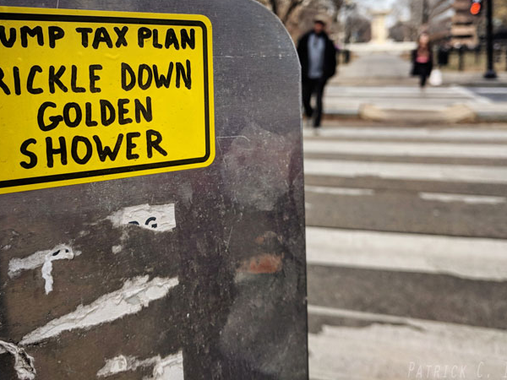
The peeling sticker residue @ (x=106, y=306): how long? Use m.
approx. 0.092 m
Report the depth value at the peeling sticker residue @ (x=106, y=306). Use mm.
approx. 349 mm
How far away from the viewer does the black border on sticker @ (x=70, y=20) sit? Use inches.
approx. 13.3 in
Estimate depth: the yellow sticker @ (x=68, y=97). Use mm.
approx. 341 mm
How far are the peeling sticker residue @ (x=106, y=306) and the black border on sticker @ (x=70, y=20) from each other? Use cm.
approx. 15.5 cm
